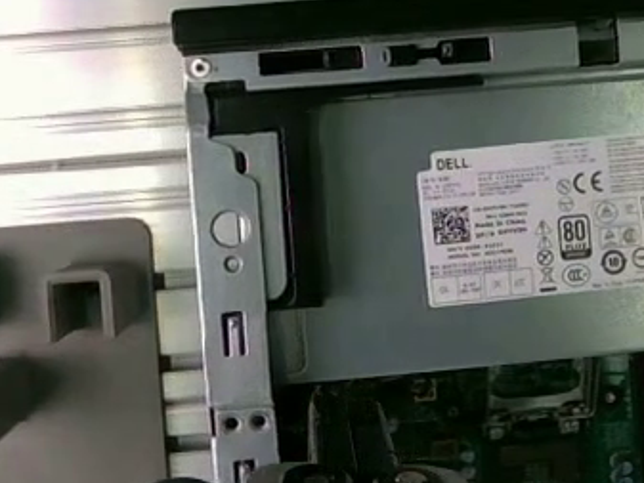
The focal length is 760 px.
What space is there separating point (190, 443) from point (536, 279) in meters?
0.220

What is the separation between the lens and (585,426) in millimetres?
361

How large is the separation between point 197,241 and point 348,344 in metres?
0.051

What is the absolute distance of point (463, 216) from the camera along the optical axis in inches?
8.24

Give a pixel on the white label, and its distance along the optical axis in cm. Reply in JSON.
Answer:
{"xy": [564, 220], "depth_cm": 21.0}

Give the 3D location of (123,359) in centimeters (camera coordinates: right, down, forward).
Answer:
(-9.4, 5.6, 36.3)

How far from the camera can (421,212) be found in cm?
20.9

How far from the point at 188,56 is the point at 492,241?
96mm

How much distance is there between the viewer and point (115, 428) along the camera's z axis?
14.39 inches

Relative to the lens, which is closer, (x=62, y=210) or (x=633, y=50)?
(x=633, y=50)

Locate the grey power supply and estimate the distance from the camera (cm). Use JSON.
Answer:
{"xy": [354, 233], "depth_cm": 20.8}

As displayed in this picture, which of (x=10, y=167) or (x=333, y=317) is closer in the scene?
(x=333, y=317)

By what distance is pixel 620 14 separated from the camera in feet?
0.644

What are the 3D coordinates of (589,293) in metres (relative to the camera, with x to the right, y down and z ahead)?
(0.074, 0.014, 0.212)

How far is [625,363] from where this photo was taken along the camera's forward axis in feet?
1.182

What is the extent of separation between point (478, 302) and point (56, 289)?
0.640ft

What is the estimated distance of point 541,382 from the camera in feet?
1.172

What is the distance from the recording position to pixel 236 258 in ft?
0.637
